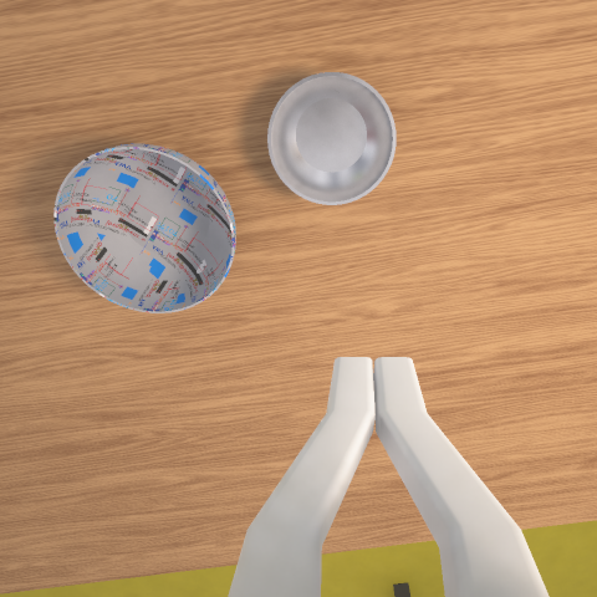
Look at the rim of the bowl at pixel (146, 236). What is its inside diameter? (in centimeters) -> 14.8 cm
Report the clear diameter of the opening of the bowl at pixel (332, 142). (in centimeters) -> 10.4 cm
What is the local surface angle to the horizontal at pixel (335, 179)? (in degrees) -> 37°
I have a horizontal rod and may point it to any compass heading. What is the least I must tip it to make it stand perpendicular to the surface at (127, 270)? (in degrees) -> 36°
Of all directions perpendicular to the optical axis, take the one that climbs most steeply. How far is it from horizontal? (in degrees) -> 28°
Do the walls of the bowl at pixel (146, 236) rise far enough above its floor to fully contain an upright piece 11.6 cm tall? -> No
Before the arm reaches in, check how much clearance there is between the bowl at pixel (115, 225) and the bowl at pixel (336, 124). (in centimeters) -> 4.9 cm
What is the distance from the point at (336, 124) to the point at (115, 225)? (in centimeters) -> 23.3 cm
